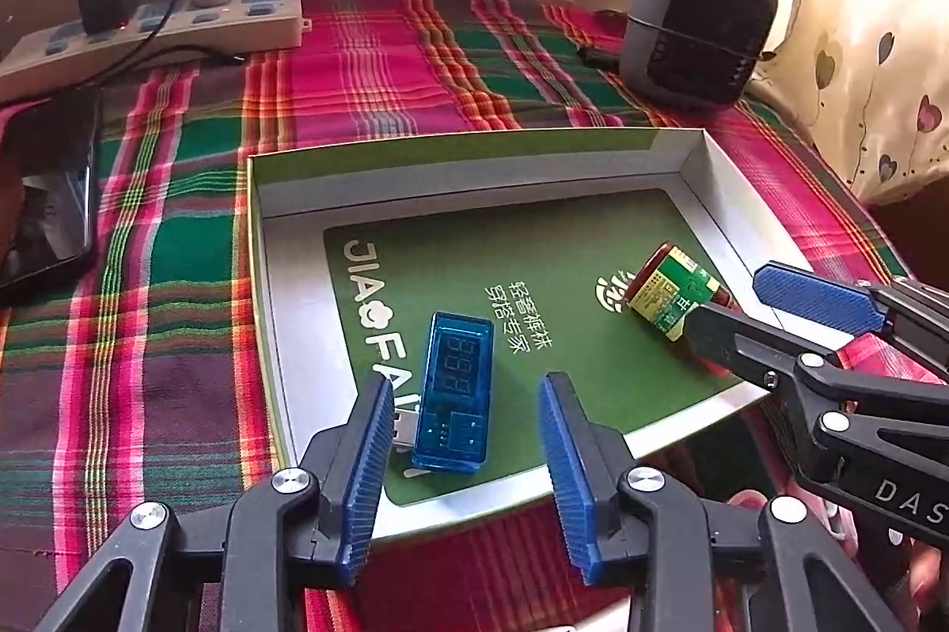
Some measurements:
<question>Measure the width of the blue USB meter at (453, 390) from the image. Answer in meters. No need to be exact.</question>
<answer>0.02 meters.</answer>
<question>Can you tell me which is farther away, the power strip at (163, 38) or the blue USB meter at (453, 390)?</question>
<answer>The power strip.</answer>
